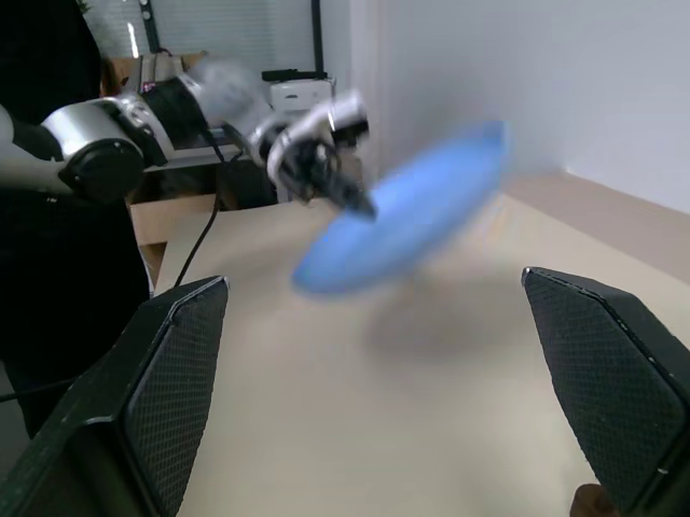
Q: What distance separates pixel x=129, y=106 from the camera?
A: 0.37 m
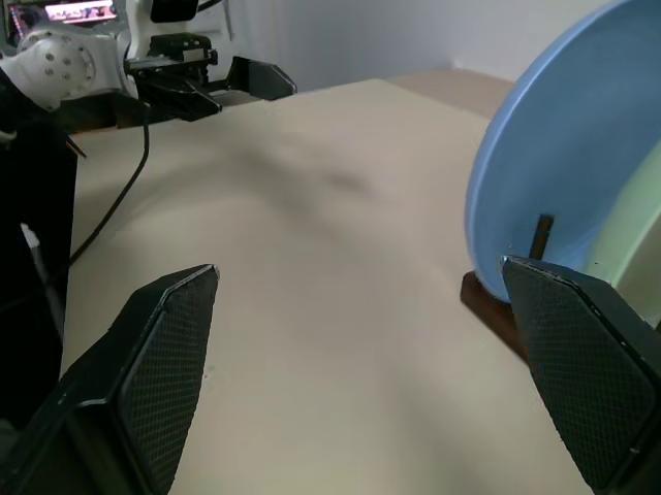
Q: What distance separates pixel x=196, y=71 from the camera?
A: 0.34 m
